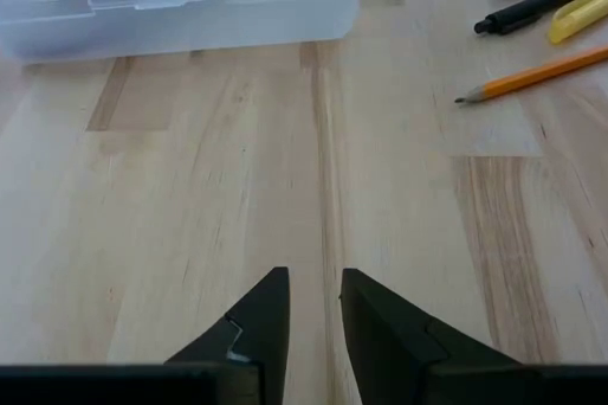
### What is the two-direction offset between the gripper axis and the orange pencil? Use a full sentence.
The planar move that aligns the end effector with the orange pencil is 14.0 centimetres to the right and 6.2 centimetres up.

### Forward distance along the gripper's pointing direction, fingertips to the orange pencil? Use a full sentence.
For the fingertips to be even with the orange pencil, the arm must advance 12.0 centimetres.

